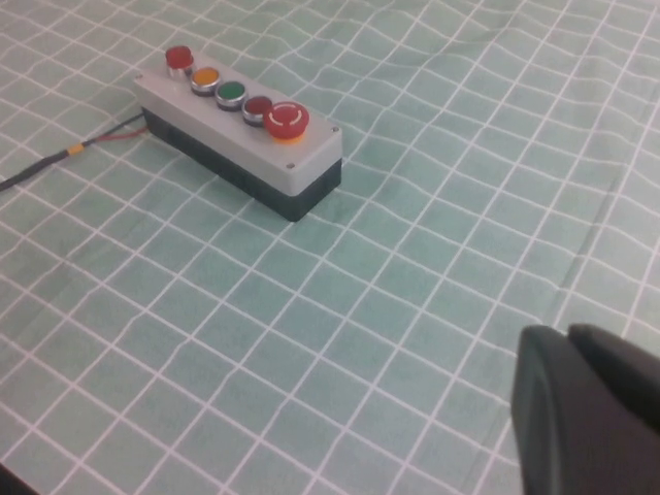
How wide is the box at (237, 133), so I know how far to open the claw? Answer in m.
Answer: 0.094m, roughly.
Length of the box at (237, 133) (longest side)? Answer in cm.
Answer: 21.3cm, roughly.
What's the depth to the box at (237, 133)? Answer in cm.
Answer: About 53.9cm from the camera.
